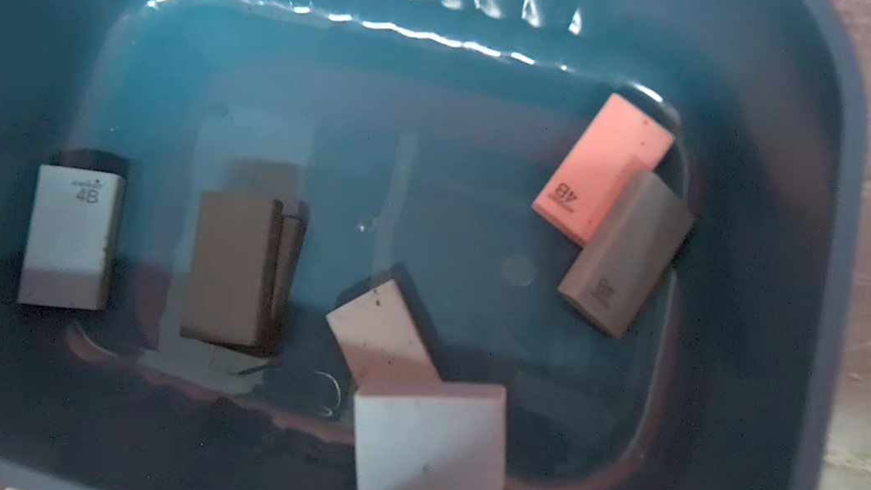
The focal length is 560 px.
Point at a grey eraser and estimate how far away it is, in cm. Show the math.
Position in the image: (70, 237)
Edge pixels: (29, 232), (113, 245)
Size in the image = sqrt((113 - 29)^2 + (245 - 232)^2) = 85 px
True size: about 2.7 cm
Depth = focal length * true size / size in the image = 560 * 2.7 / 85 = 17.8 cm
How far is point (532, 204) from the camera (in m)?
0.186
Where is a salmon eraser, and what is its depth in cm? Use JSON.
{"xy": [599, 165], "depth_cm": 18.2}
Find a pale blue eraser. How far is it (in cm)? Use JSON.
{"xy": [428, 463], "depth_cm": 9.0}
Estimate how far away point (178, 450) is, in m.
0.154
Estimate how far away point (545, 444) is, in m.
0.178
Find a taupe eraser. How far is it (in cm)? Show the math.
Position in the image: (626, 254)
Edge pixels: (586, 318), (672, 190)
Size in the image = sqrt((672 - 586)^2 + (318 - 190)^2) = 154 px
True size: about 4.6 cm
Depth = focal length * true size / size in the image = 560 * 4.6 / 154 = 16.7 cm
